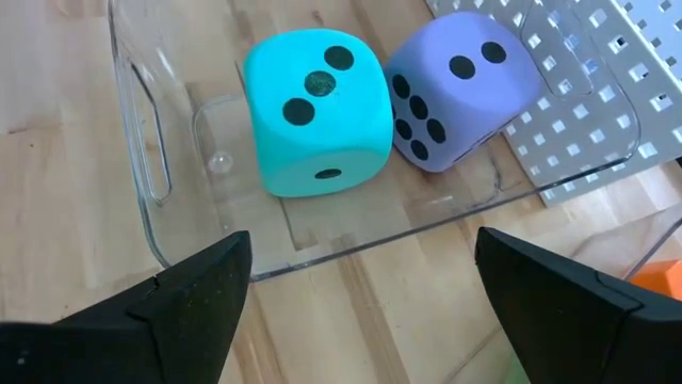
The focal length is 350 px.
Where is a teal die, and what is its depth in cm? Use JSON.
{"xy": [318, 99], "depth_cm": 19.1}
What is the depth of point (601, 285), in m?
0.07
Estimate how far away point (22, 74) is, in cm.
25.7
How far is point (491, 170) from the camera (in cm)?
29.1
